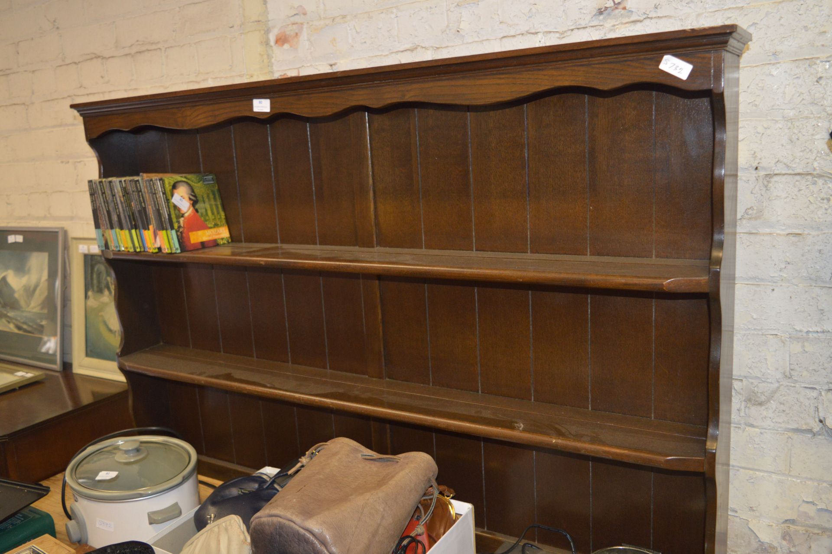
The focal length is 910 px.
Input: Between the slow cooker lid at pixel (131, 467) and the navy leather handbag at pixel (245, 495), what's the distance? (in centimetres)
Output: Approx. 25.5 centimetres
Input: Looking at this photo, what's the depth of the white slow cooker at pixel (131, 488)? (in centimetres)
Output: Approx. 174.6 centimetres
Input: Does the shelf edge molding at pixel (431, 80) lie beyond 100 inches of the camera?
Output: No
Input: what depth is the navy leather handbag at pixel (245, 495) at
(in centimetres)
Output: Approx. 171.2 centimetres
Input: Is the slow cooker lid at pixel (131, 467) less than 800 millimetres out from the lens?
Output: No
